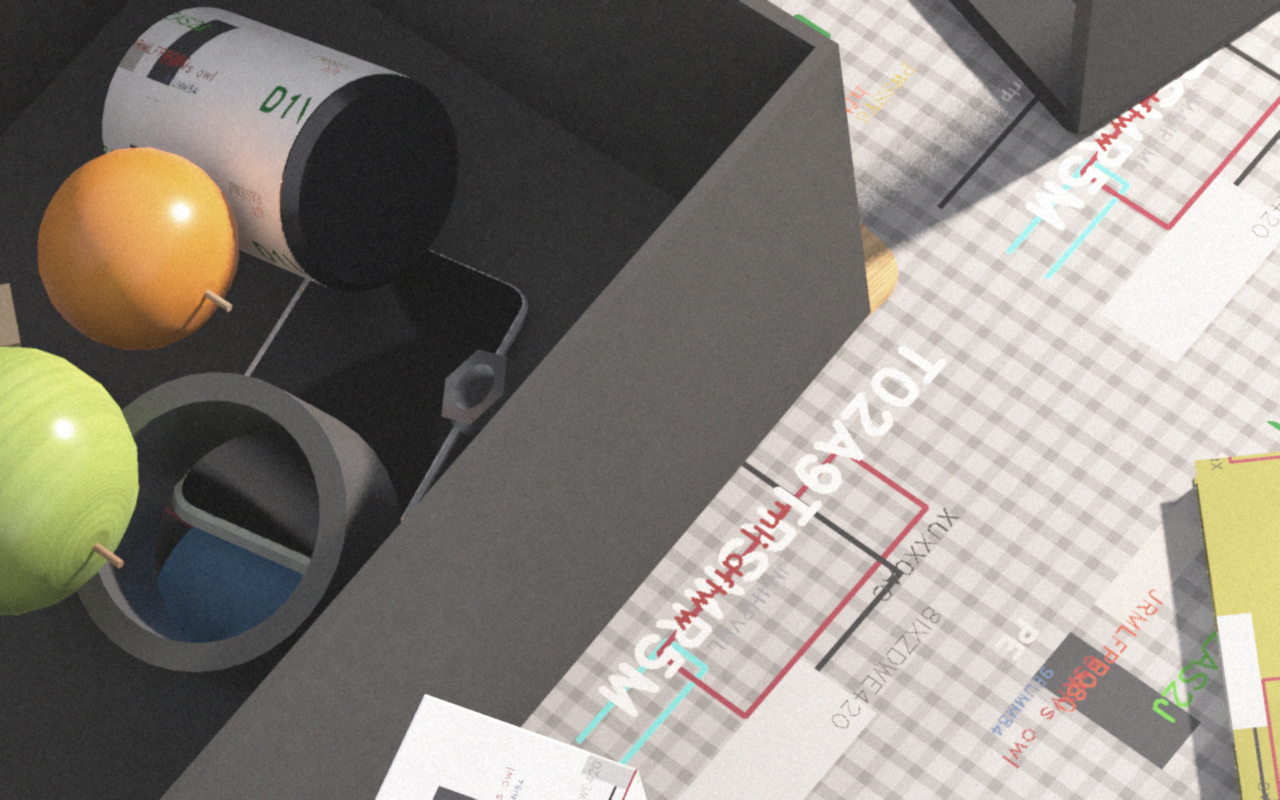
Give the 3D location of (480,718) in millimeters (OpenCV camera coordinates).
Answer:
(-39, 78, 1040)

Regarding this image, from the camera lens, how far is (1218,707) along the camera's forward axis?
1358 mm

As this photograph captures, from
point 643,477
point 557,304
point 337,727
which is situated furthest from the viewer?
point 557,304

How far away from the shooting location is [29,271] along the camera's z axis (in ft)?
4.847

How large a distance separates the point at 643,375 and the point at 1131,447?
0.192 meters

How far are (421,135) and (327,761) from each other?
0.769ft

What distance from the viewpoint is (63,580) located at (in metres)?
1.264

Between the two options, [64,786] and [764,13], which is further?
[64,786]

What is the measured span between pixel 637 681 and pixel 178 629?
0.499 feet

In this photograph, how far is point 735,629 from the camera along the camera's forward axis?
138.9 cm

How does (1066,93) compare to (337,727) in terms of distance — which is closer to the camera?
(337,727)

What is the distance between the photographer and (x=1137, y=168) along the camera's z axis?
1.453 metres

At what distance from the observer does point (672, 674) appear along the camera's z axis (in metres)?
1.384

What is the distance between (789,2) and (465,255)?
0.493 feet

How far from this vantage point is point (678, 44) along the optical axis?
4.451 feet

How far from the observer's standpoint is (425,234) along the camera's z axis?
4.614 ft

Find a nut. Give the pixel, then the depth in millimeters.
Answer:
(480, 390), 1401 millimeters

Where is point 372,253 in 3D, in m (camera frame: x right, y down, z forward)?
(-0.088, -0.048, 1.393)
